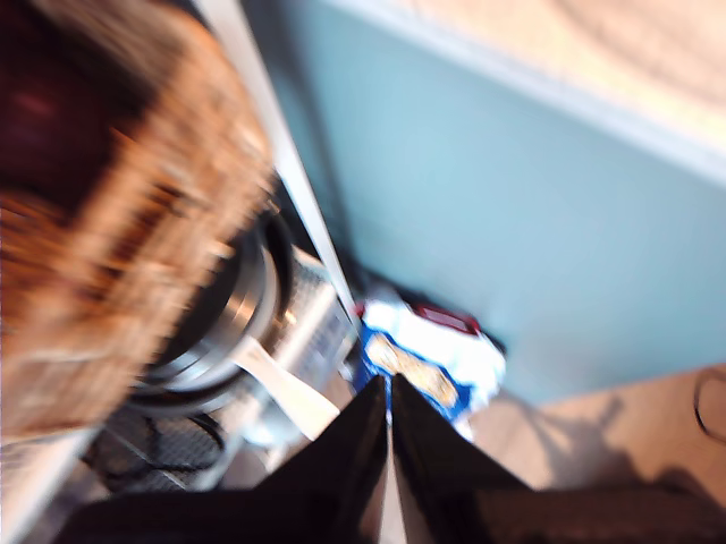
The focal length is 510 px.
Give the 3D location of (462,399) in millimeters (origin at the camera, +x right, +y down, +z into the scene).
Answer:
(147, 200, 871)

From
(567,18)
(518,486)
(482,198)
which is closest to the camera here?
(518,486)

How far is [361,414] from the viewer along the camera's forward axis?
0.348 feet

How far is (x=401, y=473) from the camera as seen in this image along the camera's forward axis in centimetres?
11.2

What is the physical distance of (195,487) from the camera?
23.20 inches

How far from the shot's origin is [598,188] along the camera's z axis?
29.4cm

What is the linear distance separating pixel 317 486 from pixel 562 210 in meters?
0.296

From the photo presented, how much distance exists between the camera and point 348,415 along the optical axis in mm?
107

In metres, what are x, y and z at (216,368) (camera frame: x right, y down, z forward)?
(-0.155, 0.084, 0.500)

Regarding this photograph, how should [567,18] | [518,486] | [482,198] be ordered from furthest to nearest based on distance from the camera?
[482,198]
[567,18]
[518,486]

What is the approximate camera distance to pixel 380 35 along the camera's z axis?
0.928ft

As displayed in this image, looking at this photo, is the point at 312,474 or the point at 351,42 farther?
the point at 351,42

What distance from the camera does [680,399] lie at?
1.038 m

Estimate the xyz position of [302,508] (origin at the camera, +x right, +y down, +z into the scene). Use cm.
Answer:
(-0.8, 2.4, 5.6)

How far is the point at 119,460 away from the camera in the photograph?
585mm

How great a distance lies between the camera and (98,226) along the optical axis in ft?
0.744

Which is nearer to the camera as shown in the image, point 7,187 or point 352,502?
point 352,502

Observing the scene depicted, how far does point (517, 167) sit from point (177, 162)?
0.199 metres

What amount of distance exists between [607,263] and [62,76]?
0.365m

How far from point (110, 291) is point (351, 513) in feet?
0.692

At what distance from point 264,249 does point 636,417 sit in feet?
2.854

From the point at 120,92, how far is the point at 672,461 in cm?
111.0

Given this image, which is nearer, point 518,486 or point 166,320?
point 518,486
